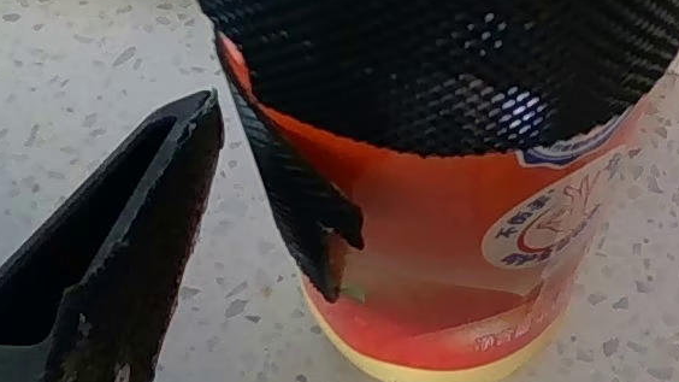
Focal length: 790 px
Query: If I'm looking through this camera, how far away is the point at [667, 260]?
Result: about 175mm
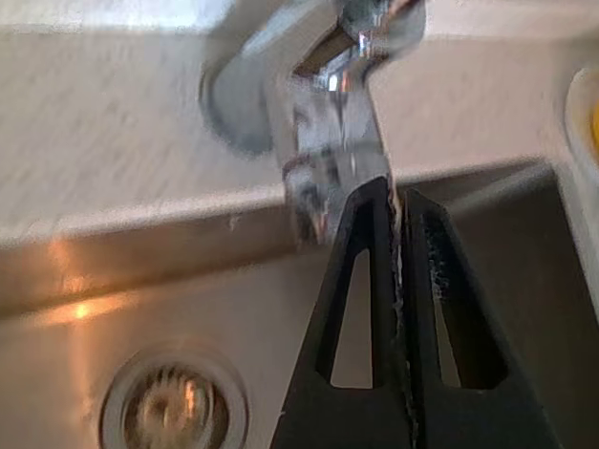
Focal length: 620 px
Query: If I'm looking through this camera, how far away is the point at [394, 77]?
Result: about 392mm
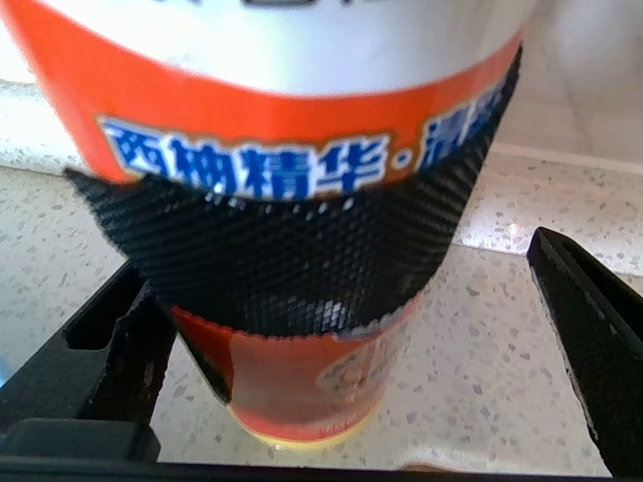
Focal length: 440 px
Query: If I'm looking through this camera, how far away is the point at [38, 396]?
Result: about 65mm
